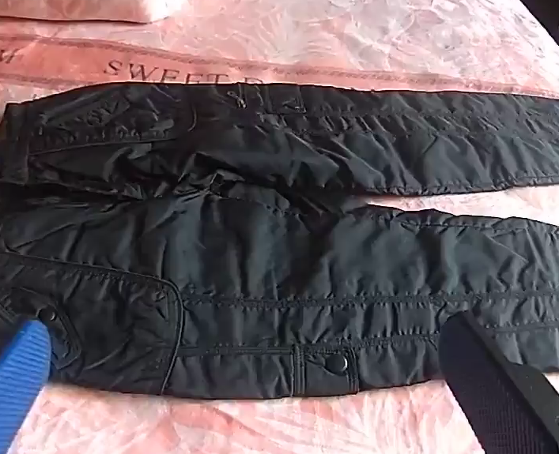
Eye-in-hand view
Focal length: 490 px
The point at (x=318, y=428) sits 0.40 m from the camera.
The range from the camera to the point at (x=440, y=253) is 0.52 m.
The point at (x=1, y=305) is at a depth of 0.41 m.
Seen from the camera, the point at (x=149, y=296) lies at a depth of 0.44 m.
Along the camera's viewing axis, the point at (x=171, y=246) is 0.47 m out.
